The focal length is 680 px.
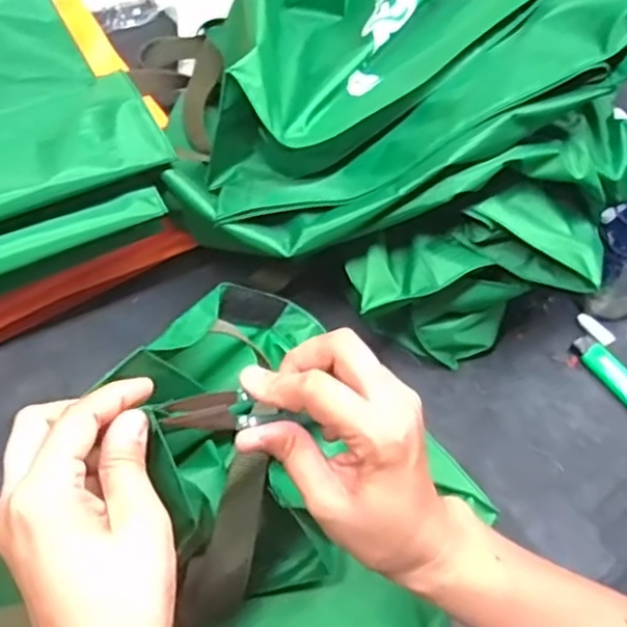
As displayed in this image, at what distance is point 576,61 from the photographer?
439 millimetres

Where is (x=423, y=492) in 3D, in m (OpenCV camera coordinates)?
(0.052, 0.083, 0.317)

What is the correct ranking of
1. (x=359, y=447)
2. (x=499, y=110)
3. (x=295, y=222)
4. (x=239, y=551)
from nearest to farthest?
(x=359, y=447)
(x=239, y=551)
(x=499, y=110)
(x=295, y=222)

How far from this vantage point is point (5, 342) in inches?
22.78

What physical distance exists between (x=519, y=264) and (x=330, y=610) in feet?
0.90

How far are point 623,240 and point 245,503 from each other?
1.223 feet

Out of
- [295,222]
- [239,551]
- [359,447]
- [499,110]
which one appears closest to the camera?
[359,447]

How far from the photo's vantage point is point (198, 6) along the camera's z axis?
2.786ft

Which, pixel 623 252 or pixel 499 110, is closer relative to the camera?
pixel 499 110

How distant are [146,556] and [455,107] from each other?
0.36 meters

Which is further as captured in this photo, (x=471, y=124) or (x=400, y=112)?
(x=400, y=112)

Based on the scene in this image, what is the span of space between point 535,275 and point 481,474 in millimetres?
157

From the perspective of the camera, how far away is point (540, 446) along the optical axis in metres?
0.53

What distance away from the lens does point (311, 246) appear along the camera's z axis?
49.6 cm

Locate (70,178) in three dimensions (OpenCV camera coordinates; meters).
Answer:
(-0.171, -0.096, 0.481)

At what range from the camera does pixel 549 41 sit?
0.46m

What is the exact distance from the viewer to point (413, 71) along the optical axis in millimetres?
545

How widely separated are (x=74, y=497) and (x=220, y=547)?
15.7cm

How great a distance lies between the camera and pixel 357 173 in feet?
1.65

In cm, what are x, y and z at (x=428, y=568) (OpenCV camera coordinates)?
(5.5, 12.0, 32.3)

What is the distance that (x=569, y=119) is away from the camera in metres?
0.51

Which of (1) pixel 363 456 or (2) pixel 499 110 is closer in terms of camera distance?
(1) pixel 363 456

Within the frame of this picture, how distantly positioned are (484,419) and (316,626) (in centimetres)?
20.6
